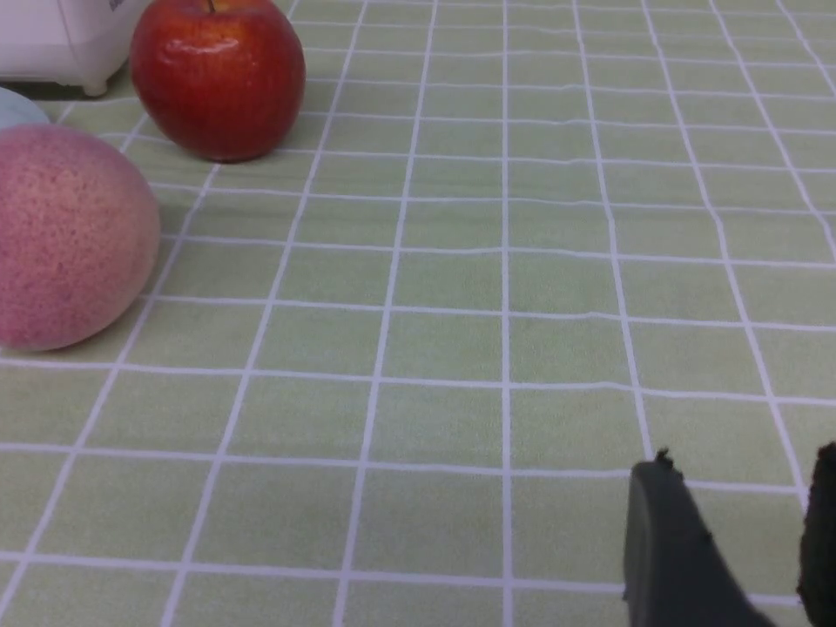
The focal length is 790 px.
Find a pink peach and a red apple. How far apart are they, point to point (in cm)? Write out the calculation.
Pink peach: at (42, 214), depth ≈ 25.9 cm
Red apple: at (216, 49), depth ≈ 34.7 cm
Difference across the image ≈ 9.1 cm
Depth difference = 34.7 - 25.9 = 8.8 cm
Total distance = √(difference across the image² + depth difference²) = √(9.1² + 8.8²) = 12.7 cm
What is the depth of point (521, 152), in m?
0.407
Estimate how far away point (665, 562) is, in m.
0.085
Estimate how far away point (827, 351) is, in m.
0.303
